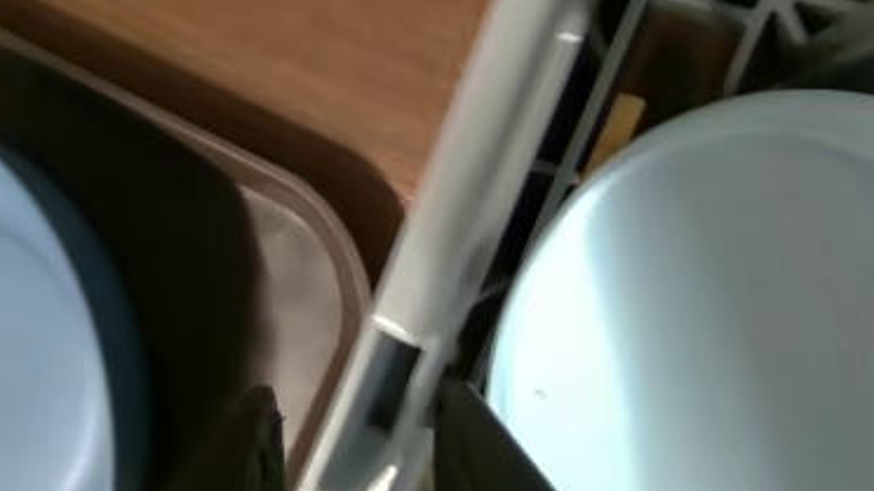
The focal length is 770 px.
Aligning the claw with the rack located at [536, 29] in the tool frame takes 1.2 inches to the right and 1.6 inches up.
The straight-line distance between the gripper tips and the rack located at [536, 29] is 2.7 inches.
